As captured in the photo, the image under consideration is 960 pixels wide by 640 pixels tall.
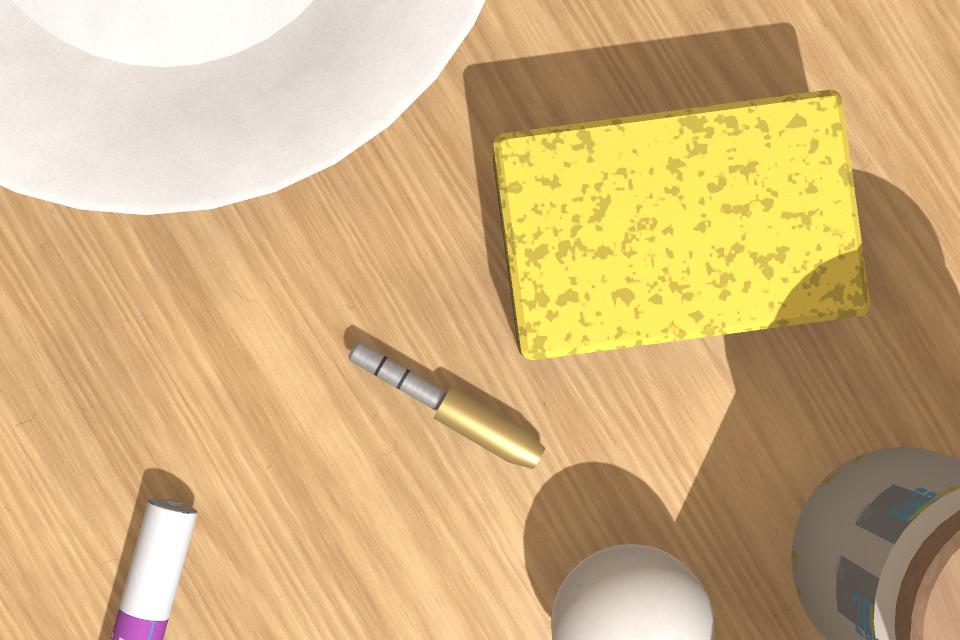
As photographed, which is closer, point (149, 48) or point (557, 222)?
point (557, 222)

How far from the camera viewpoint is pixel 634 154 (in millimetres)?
362

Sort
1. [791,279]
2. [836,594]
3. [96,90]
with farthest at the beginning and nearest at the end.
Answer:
[96,90] → [791,279] → [836,594]

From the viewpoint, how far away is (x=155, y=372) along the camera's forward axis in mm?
393

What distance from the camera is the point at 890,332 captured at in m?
0.393

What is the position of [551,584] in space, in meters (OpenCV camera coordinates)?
(0.021, 0.077, 0.393)

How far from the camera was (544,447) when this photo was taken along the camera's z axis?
387 millimetres

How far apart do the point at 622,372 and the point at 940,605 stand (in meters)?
0.130

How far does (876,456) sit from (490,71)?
15.5 cm

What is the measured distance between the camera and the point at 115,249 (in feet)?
1.292

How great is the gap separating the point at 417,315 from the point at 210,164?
73 mm

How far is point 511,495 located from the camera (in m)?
0.393

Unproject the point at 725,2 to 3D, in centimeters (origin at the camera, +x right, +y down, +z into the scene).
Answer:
(7.2, -9.3, 39.4)

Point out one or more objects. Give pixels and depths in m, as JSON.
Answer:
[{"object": "sponge", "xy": [680, 225], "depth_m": 0.362}]

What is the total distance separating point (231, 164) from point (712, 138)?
0.132m

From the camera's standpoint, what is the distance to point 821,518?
0.366m

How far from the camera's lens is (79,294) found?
0.394m
